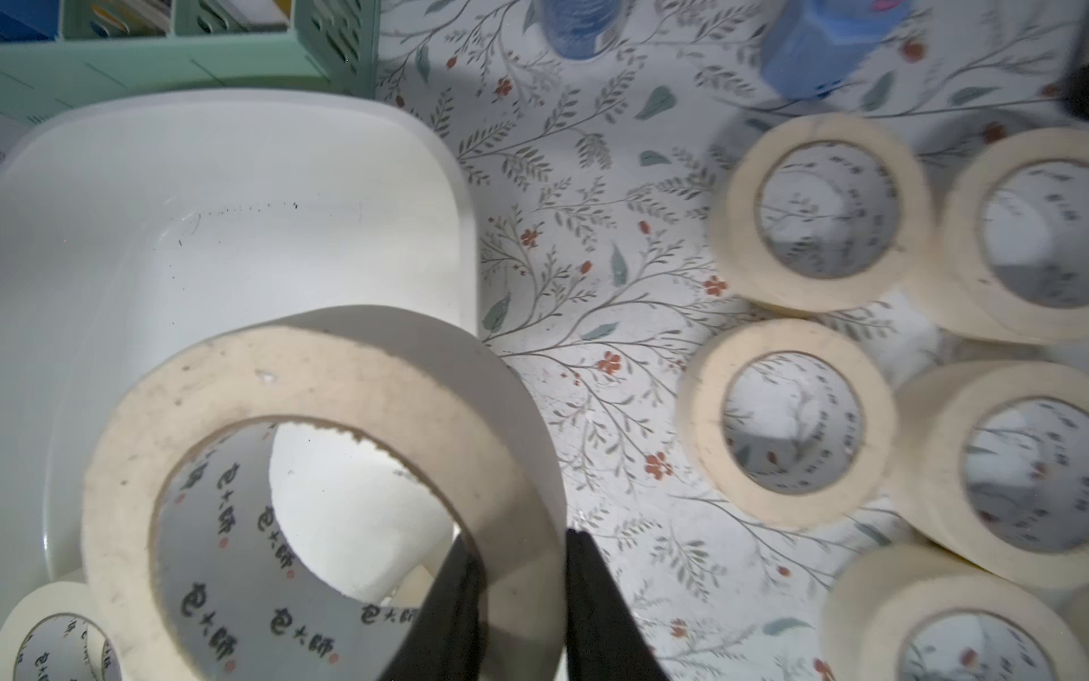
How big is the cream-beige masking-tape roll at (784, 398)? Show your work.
True size ≈ 11.7 cm
Edge pixels: (715, 485), (863, 352)
Size in the image = √((863 - 715)² + (485 - 352)²) = 199 px
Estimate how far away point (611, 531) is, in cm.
27.6
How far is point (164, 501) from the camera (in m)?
0.09
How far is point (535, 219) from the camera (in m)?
0.29
